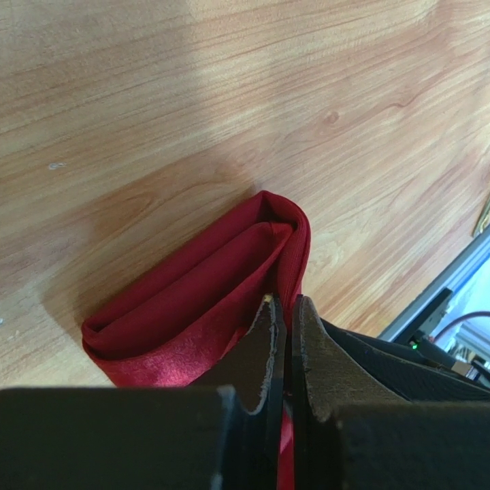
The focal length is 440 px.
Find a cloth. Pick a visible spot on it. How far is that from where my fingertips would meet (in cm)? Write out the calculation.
Where the fingertips would meet: pixel (289, 305), depth ≈ 14.9 cm
Cloth: pixel (162, 332), depth ≈ 15.0 cm
Forward = object depth − fingertip depth = 15.0 − 14.9 = 0.1 cm
Right of the fingertips ≈ -4.3 cm
Down from the fingertips ≈ 0.9 cm
Straight-line distance = √(forward² + right² + down²) = √(0.1² + (-4.3)² + 0.9²) = 4.4 cm
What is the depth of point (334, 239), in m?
0.238
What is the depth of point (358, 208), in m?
0.242
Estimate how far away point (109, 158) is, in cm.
11.3
